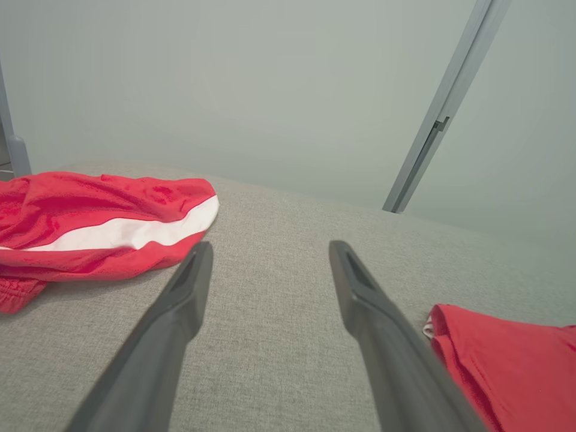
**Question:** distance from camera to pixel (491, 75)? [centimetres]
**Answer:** Approximately 66.3 cm.

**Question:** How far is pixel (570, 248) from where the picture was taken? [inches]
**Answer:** Approximately 35.6 in.

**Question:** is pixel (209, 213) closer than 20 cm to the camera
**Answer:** No.

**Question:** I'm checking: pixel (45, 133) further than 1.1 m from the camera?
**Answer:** No.

